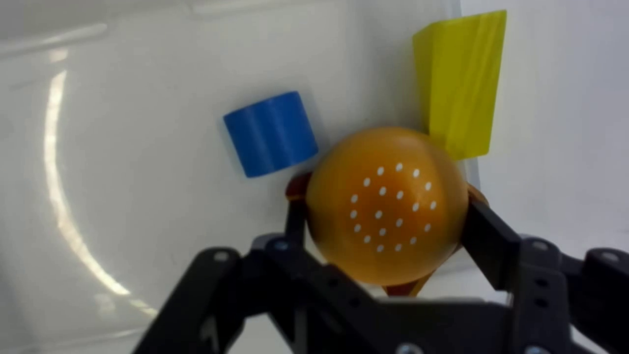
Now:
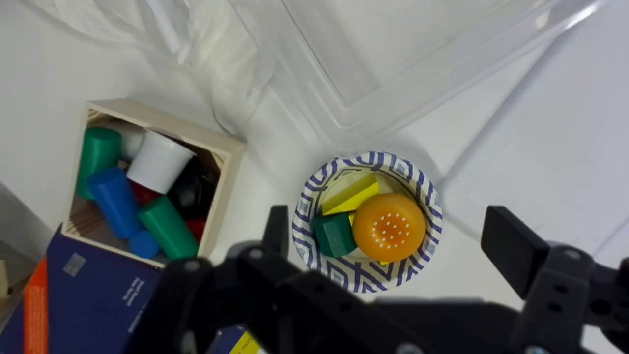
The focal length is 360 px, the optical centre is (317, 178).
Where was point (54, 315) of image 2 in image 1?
out of view
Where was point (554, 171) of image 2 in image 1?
out of view
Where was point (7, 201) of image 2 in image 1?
out of view
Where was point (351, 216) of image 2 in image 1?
out of view
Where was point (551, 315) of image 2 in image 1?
on the gripper
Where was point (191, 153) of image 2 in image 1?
out of view
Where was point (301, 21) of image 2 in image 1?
out of view
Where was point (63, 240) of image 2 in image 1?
out of view
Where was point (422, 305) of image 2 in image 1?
on the gripper
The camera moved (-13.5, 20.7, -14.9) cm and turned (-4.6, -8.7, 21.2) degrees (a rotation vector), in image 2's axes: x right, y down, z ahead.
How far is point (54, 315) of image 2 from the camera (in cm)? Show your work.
Same point in image 1: out of view, so can't triangulate
Depth: about 36.8 cm
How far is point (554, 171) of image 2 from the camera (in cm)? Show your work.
Same point in image 1: out of view, so can't triangulate
Depth: about 37.7 cm
